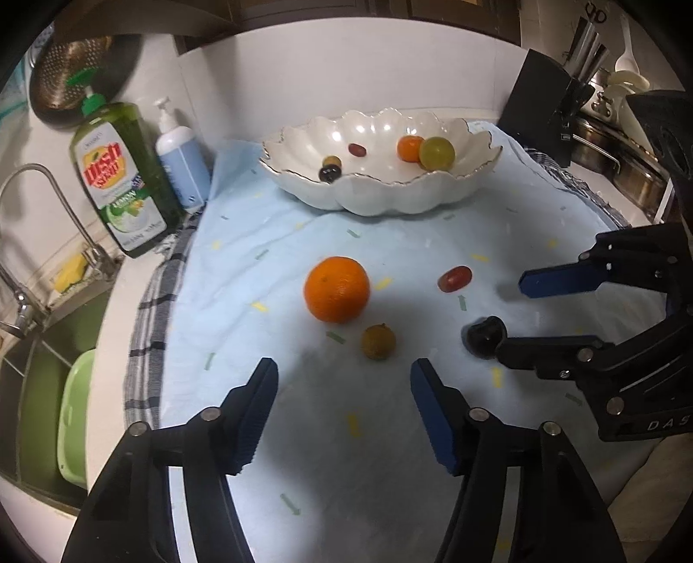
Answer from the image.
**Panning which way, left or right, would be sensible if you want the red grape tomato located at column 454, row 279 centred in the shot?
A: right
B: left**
A

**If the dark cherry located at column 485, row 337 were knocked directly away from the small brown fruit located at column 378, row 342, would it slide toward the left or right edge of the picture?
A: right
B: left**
A

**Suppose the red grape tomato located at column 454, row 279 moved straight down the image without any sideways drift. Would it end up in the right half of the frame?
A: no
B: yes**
B

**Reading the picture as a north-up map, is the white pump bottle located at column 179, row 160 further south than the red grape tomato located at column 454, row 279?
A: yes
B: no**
B

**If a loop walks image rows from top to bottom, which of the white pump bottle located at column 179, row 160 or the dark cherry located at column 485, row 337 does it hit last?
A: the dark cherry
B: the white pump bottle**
A

